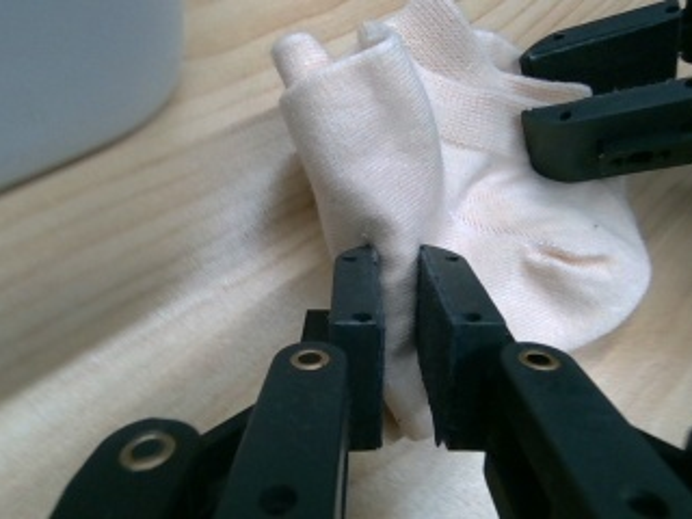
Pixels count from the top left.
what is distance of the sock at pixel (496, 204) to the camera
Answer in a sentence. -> Looking through the camera, the sock at pixel (496, 204) is about 11.2 cm away.
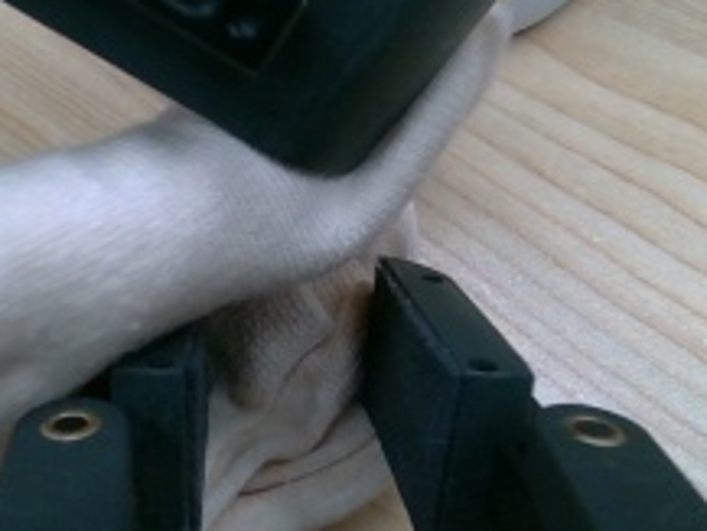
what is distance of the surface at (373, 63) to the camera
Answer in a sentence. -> Looking through the camera, the surface at (373, 63) is about 6.5 cm away.
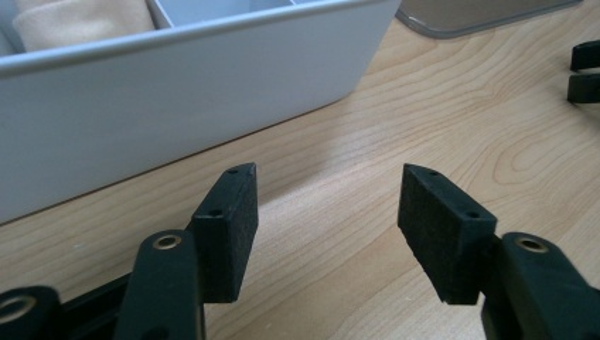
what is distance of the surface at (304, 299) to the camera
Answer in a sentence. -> Looking through the camera, the surface at (304, 299) is about 13.6 cm away.
